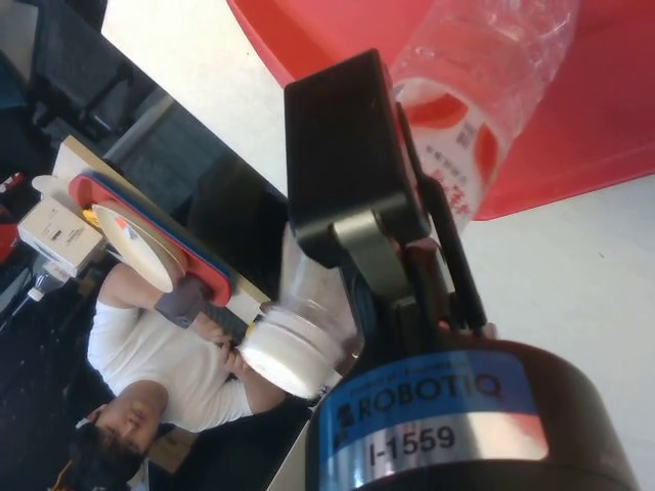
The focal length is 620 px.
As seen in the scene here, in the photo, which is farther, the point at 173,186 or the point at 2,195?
the point at 173,186

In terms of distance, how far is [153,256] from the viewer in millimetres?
1226

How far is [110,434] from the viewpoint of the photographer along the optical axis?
5.937 ft

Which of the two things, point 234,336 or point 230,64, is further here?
point 234,336

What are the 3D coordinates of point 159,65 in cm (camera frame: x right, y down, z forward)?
(-15.9, -17.9, 58.6)

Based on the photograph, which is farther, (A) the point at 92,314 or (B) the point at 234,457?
(A) the point at 92,314

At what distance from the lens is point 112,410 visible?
1843mm

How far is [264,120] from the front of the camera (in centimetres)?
55.8

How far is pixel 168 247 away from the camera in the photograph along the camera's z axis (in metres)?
1.209

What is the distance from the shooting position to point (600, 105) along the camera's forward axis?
0.338 m

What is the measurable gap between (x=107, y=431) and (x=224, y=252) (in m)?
0.673

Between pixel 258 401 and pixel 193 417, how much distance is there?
214mm

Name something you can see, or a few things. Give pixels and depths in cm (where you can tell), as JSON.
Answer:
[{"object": "bottle", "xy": [481, 61]}, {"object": "white shirt", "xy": [165, 358], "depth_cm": 188.0}]

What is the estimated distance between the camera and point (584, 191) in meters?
0.379

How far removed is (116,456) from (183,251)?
0.855 m

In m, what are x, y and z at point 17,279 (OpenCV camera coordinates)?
(-1.932, 0.142, 3.892)

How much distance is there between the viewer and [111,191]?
3.838 feet

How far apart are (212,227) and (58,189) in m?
0.379
